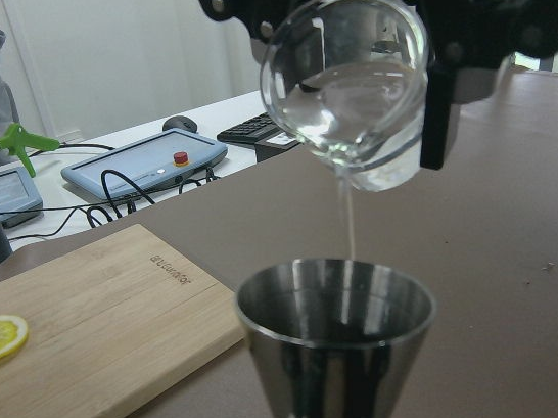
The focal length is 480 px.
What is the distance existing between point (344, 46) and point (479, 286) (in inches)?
14.71

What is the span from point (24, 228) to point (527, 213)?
2.643 ft

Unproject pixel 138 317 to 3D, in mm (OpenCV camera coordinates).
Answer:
(-125, 97, 427)

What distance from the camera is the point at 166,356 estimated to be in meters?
0.38

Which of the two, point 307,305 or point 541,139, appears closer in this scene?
point 307,305

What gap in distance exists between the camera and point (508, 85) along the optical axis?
3.359ft

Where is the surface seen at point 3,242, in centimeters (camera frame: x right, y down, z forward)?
(-41.8, 5.1, 72.9)

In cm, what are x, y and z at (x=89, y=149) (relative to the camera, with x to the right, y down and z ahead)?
(-46.6, -14.6, 117.6)

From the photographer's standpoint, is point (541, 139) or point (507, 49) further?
point (541, 139)

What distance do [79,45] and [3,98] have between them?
49.85 inches

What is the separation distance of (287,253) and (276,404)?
0.41 metres

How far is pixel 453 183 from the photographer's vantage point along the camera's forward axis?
0.64 m

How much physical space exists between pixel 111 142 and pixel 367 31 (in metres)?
1.16

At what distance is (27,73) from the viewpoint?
223.5cm

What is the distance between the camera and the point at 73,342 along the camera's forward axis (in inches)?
15.95

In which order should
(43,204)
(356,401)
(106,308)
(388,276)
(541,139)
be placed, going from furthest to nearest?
(43,204) → (541,139) → (106,308) → (388,276) → (356,401)

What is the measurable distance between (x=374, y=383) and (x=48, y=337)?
39.1cm

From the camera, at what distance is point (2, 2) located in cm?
208.3

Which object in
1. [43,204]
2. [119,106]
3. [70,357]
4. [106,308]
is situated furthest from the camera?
[119,106]

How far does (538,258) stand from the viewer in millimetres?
477

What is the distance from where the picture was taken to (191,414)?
35.1 centimetres

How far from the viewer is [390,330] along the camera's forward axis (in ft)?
0.41

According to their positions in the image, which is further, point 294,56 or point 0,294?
point 0,294
